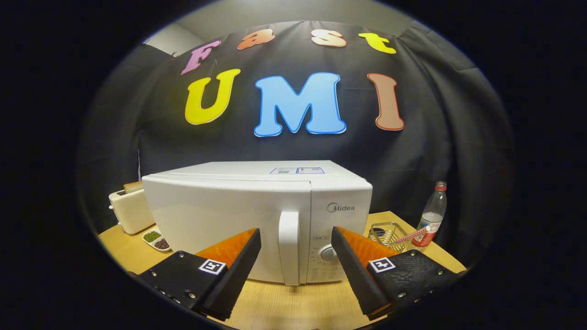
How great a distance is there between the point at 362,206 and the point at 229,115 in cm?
60.6

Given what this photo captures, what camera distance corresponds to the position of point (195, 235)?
0.172 metres

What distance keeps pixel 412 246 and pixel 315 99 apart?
63.4cm

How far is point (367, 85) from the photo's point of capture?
18.45 inches

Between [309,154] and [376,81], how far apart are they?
1.556ft

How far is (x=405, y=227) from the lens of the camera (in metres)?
0.356

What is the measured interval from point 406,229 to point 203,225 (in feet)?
1.666

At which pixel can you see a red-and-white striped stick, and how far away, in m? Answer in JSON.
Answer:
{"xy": [412, 235], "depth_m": 0.191}

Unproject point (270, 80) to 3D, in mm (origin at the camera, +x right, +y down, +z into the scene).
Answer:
(-110, -425, 506)

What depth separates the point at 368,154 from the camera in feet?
1.684

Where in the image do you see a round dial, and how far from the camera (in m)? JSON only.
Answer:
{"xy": [328, 253], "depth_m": 0.160}

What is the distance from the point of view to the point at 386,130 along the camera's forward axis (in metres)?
0.491

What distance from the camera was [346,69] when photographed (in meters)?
0.467

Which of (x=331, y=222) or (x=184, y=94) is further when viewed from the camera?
(x=184, y=94)

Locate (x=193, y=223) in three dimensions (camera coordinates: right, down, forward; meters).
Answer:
(-0.151, 0.087, 0.167)

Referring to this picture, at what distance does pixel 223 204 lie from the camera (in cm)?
15.7

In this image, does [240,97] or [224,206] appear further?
[240,97]

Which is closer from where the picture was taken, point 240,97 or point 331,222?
point 331,222

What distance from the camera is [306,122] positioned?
52.2 cm

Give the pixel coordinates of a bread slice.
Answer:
(133, 186)
